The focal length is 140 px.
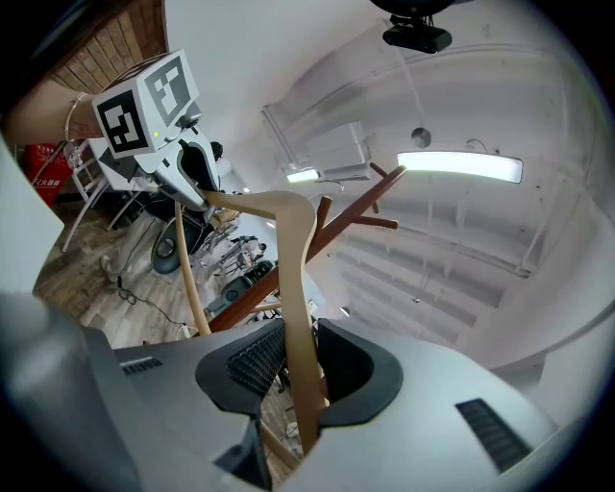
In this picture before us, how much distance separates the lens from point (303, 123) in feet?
7.337

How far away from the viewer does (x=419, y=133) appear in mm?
883

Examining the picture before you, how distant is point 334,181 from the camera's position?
2166 mm

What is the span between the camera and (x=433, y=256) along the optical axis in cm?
223.2

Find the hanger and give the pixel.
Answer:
[293,250]

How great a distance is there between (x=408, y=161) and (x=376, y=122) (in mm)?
802

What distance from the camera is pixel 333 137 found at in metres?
1.530

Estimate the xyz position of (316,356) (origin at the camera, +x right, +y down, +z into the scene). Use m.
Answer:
(0.007, 0.082, 0.092)

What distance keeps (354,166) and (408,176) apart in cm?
86.8

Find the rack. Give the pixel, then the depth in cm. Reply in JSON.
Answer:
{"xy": [339, 224], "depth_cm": 28.1}

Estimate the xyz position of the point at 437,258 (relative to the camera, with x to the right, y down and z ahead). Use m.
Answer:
(2.465, 0.256, 2.182)

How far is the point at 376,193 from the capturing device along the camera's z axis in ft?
1.068

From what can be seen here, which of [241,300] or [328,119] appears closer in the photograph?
[241,300]

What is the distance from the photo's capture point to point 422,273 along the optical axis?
2.708 m

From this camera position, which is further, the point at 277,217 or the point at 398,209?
the point at 398,209

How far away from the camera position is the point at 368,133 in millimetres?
1608

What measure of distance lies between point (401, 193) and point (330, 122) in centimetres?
161.3

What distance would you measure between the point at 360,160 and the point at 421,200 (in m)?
1.186
